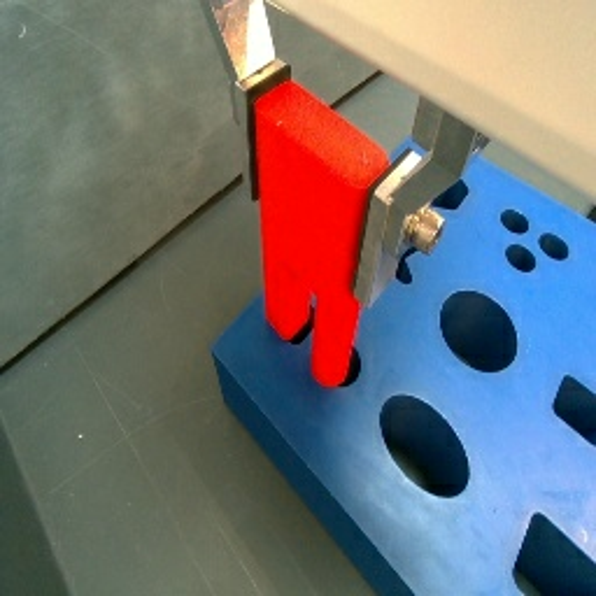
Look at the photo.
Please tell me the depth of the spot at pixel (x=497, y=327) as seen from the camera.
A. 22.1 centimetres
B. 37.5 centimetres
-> A. 22.1 centimetres
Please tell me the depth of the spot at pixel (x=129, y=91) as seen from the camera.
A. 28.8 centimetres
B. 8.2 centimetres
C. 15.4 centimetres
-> A. 28.8 centimetres
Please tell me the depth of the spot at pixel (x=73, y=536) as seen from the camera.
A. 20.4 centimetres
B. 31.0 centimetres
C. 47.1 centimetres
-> A. 20.4 centimetres
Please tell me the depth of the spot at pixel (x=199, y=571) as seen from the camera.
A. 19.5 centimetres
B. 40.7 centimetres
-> A. 19.5 centimetres
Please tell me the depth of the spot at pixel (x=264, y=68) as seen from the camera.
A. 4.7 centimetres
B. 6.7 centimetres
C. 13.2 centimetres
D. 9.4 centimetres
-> C. 13.2 centimetres
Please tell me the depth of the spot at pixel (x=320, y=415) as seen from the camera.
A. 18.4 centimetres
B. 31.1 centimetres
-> A. 18.4 centimetres
